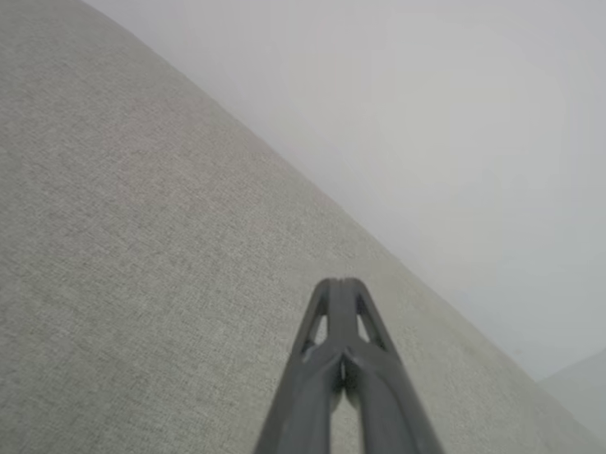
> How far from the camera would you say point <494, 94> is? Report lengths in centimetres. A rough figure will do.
52 cm
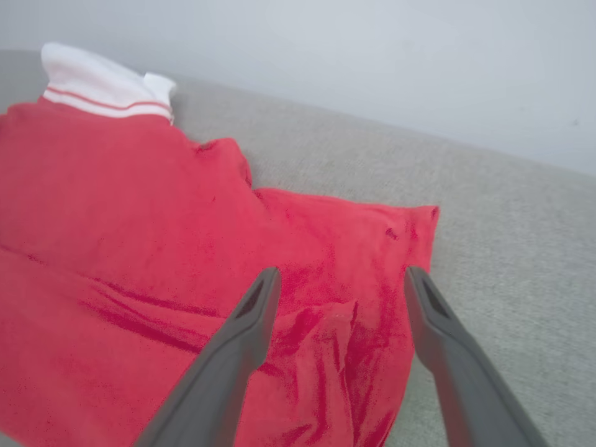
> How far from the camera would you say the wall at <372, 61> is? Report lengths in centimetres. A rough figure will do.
40 cm
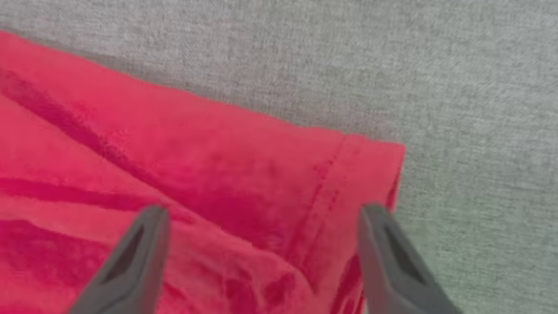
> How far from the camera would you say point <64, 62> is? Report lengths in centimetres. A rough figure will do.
14 cm
